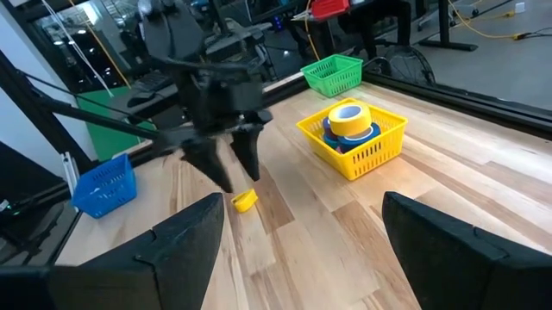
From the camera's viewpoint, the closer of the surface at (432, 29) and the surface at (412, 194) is the surface at (412, 194).
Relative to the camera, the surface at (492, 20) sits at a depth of 10.0 ft.
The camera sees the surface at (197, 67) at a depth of 1.1 ft.
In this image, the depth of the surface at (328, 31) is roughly 8.4 ft.
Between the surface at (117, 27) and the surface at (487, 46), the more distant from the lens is the surface at (117, 27).
